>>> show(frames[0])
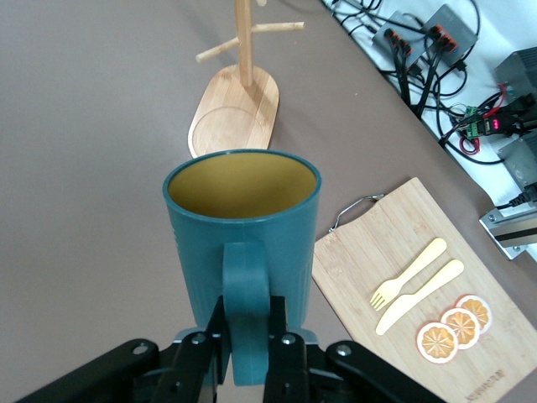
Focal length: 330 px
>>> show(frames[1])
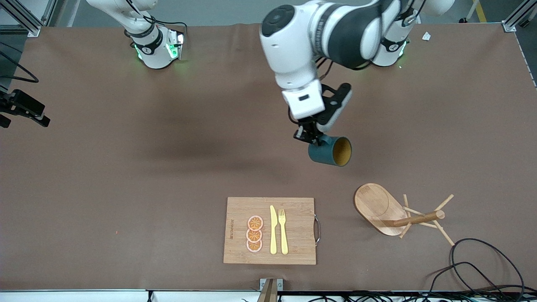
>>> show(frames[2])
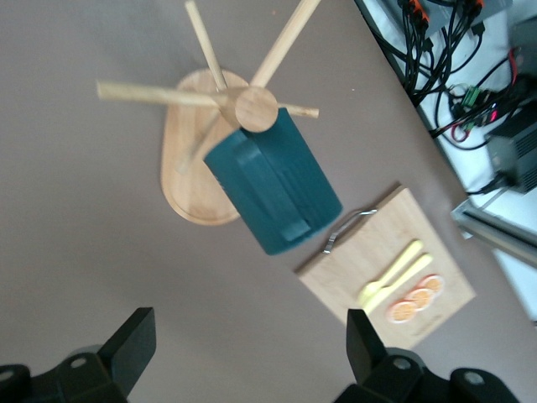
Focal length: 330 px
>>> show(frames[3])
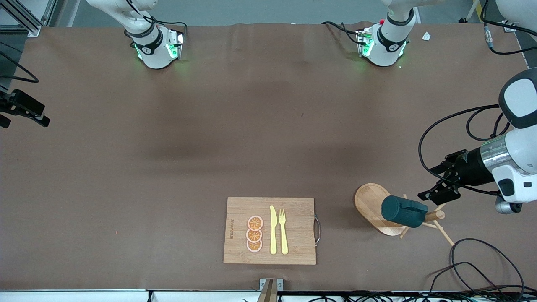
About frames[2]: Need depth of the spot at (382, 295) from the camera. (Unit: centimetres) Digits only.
60.8
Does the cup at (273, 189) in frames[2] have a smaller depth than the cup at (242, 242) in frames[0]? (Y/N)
N
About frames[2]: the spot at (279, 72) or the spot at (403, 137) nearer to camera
spot at (279, 72)
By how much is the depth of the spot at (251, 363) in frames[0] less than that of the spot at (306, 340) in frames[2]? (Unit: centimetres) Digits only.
48.6
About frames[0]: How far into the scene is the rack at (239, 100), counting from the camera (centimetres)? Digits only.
57.1
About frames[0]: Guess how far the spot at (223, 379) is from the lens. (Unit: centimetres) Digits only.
13.1
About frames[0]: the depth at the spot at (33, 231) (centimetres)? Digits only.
50.9
